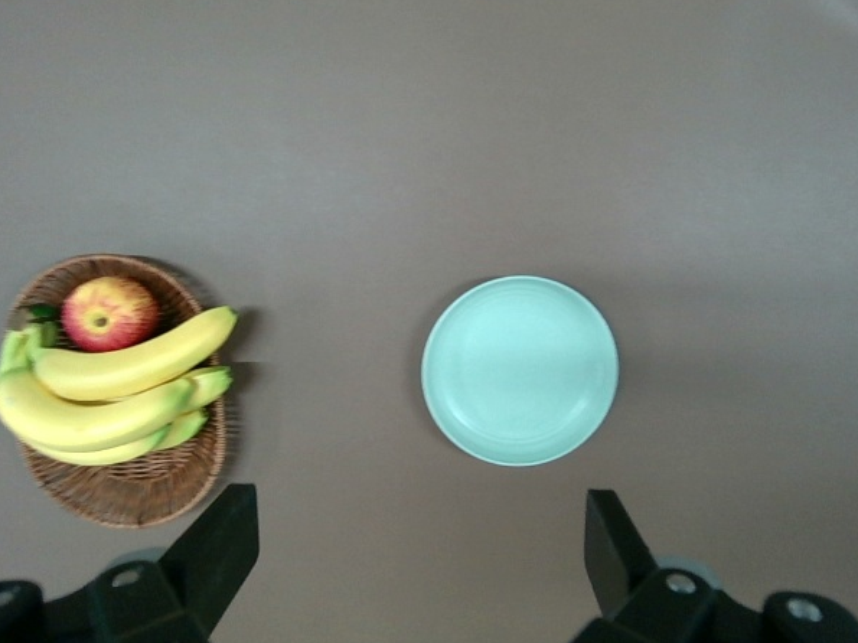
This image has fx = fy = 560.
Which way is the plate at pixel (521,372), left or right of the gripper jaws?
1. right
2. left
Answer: 1
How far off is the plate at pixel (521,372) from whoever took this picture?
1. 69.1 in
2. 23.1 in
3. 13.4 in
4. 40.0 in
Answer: 2
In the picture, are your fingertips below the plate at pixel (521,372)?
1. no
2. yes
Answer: 2
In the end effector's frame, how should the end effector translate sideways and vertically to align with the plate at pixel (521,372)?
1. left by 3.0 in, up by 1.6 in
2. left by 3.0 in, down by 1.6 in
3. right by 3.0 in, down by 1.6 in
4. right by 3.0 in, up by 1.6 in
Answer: 3
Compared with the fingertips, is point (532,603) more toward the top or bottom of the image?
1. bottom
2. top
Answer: 1
